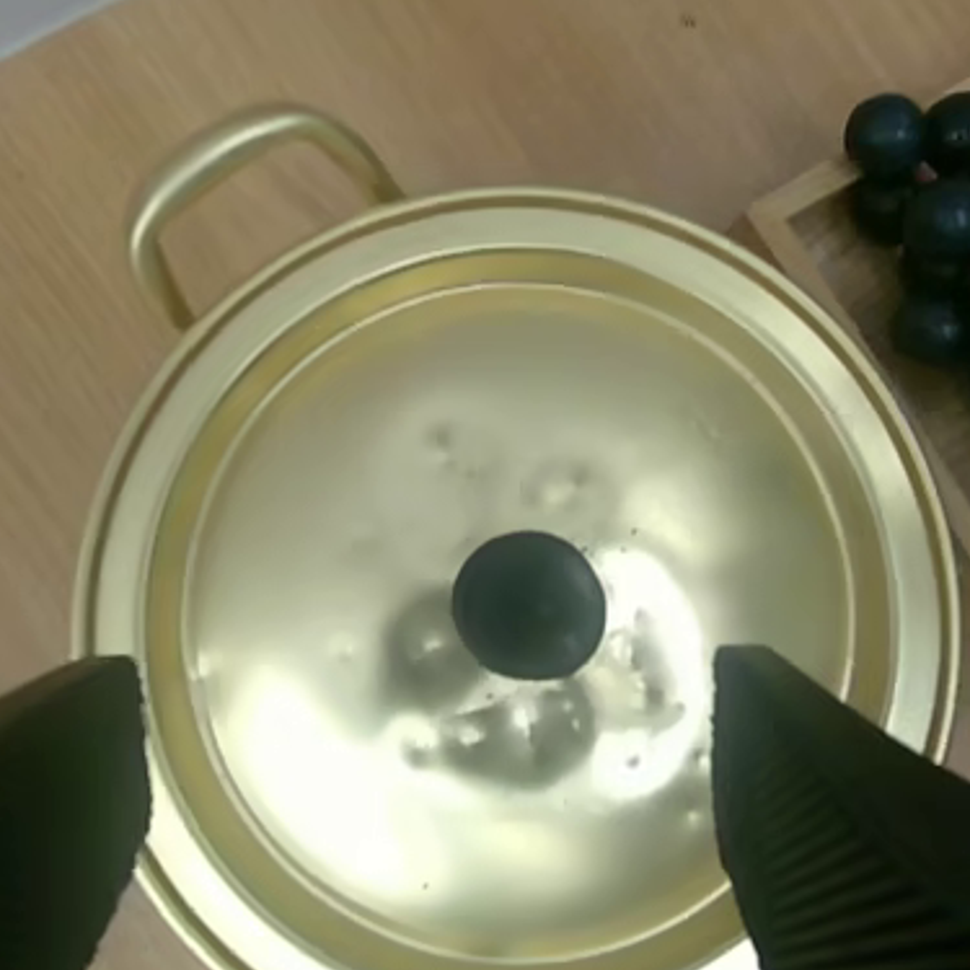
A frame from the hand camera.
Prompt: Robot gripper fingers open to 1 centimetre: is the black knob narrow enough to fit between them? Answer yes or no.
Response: no

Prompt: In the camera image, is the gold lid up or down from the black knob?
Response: down

